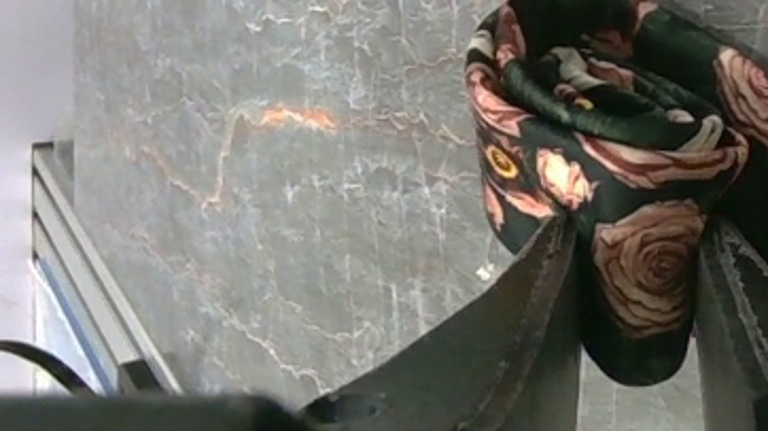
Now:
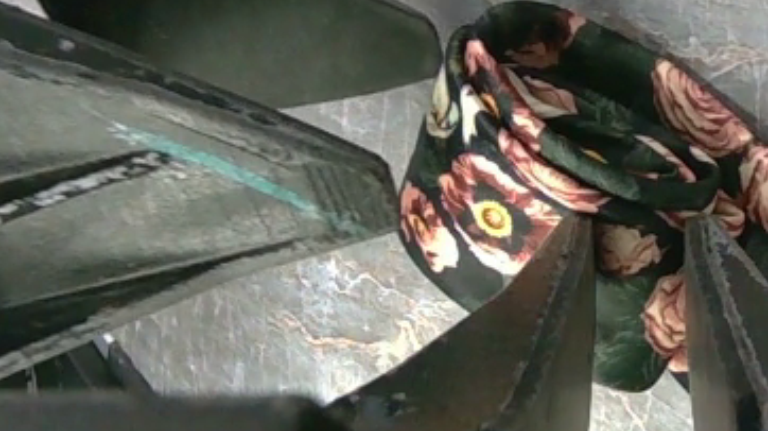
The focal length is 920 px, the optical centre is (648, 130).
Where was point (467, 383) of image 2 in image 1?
on the gripper
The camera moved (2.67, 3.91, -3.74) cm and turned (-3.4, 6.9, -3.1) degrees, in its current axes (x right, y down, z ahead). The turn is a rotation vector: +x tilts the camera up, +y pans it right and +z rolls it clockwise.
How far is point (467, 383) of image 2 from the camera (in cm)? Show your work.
Match in image 1: it moves with the camera, so can't triangulate
Depth ≈ 8.1 cm
